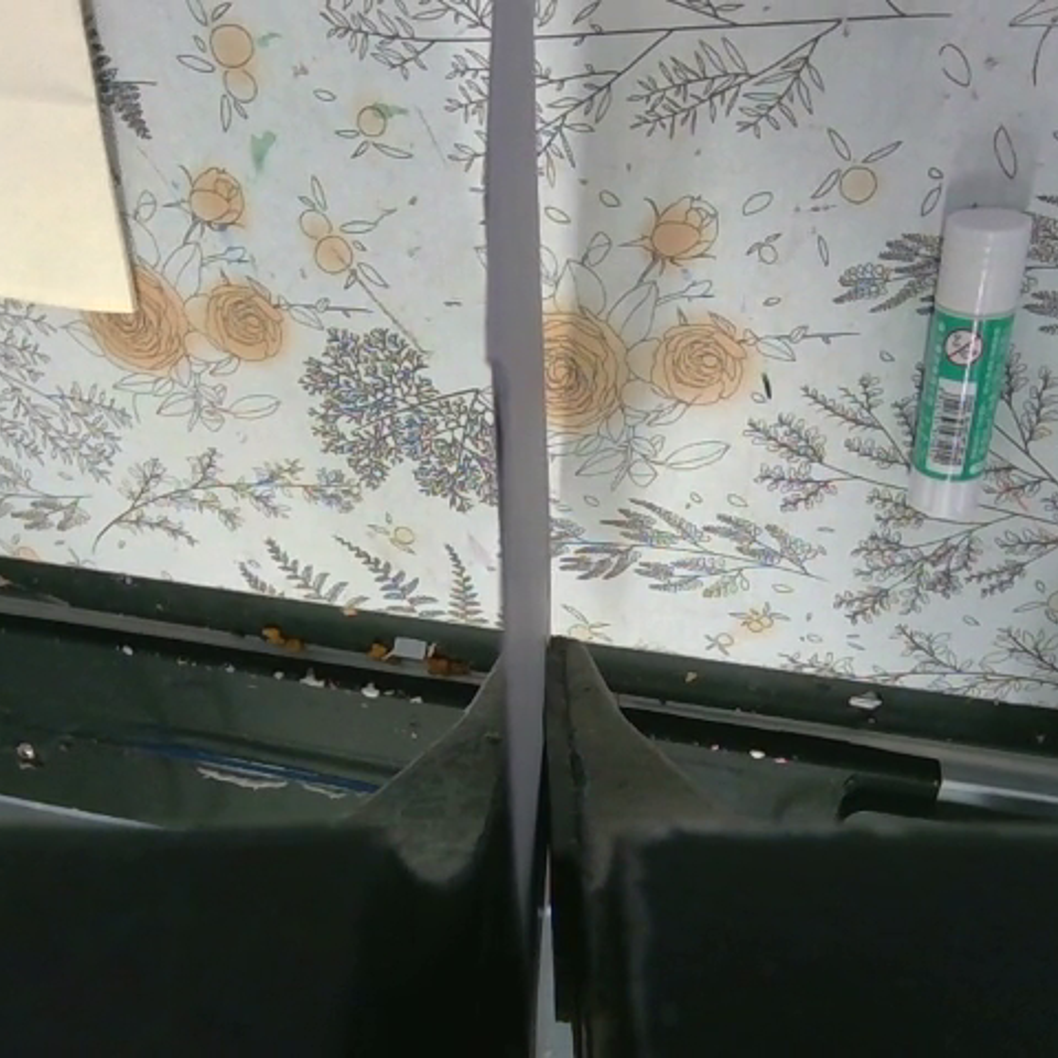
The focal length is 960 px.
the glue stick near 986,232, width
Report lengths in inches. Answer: about 0.8 inches
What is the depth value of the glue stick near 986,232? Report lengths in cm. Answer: about 22.7 centimeters
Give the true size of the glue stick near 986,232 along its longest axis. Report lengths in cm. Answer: about 8.4 centimeters
